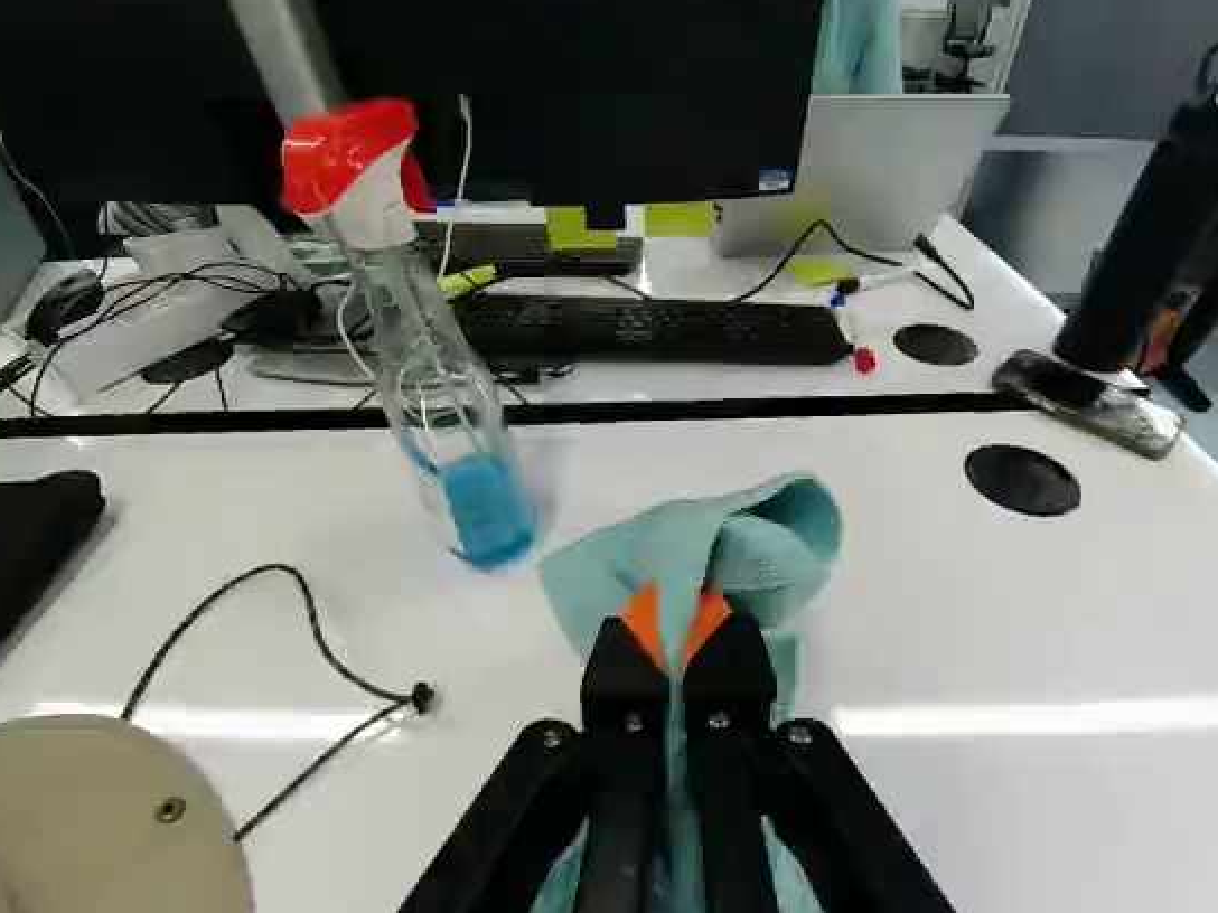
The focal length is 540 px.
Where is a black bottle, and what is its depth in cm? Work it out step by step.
Position in the image: (1205, 146)
Edge pixels: (1135, 185), (1210, 225)
Size in pixels = √((1210 − 1135)² + (225 − 185)²) = 85 px
Actual size ≈ 7.2 cm
Distance = focal length × actual size ÷ size in pixels = 540 × 7.2 ÷ 85 = 45.7 cm
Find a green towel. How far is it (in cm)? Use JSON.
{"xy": [764, 544], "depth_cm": 16.7}
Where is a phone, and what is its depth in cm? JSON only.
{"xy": [1066, 392], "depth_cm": 52.4}
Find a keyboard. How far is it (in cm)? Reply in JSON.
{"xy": [513, 330], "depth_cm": 55.9}
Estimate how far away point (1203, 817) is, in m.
0.274
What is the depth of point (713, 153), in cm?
51.6
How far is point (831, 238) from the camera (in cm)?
75.8
